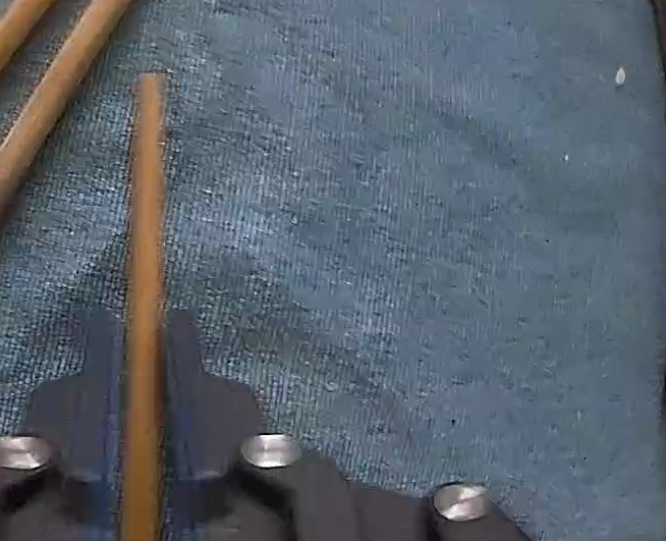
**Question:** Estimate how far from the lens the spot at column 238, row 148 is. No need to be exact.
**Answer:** I'd estimate 5 inches.

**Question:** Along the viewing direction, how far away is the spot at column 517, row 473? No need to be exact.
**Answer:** It's roughly 6 inches from the lens.

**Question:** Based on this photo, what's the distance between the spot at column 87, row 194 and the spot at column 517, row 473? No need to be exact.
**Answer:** Around 5 inches, point to point.

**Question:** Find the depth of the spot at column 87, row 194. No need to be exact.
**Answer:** Depth: 5 inches.

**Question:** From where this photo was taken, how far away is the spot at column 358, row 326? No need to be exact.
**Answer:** That's 6 inches.

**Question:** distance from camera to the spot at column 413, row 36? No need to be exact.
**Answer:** 6 inches from the camera.

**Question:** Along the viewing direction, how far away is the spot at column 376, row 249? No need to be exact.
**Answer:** Approximately 6 inches.

